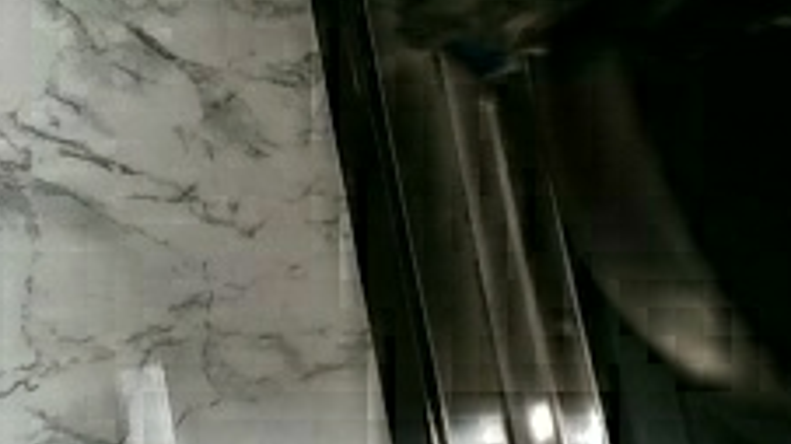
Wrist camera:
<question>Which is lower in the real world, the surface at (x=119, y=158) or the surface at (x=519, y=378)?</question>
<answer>The surface at (x=119, y=158).</answer>
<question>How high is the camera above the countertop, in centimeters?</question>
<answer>22.4 centimeters.</answer>
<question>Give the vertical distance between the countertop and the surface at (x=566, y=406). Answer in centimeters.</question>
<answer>4.4 centimeters.</answer>
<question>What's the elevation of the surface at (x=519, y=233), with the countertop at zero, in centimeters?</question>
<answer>4.4 centimeters.</answer>
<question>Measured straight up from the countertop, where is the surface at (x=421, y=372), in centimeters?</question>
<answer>3.4 centimeters.</answer>
